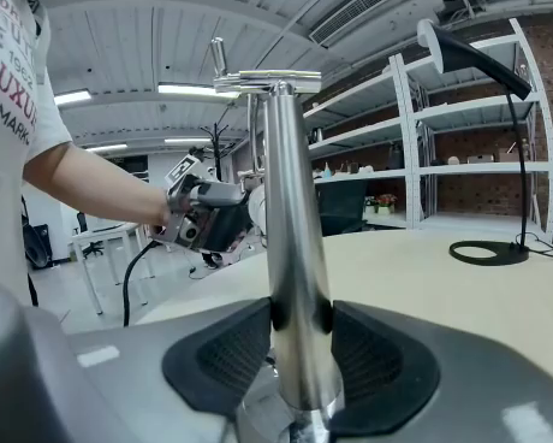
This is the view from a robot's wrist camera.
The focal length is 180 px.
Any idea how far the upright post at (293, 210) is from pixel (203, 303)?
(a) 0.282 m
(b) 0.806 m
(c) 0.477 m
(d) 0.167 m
a
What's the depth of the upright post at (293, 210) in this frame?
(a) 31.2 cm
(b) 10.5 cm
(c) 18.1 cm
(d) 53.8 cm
b
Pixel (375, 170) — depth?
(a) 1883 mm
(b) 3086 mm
a
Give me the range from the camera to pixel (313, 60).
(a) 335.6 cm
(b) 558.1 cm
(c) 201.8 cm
c
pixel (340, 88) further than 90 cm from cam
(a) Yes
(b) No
a
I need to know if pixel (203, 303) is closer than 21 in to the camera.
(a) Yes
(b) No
a
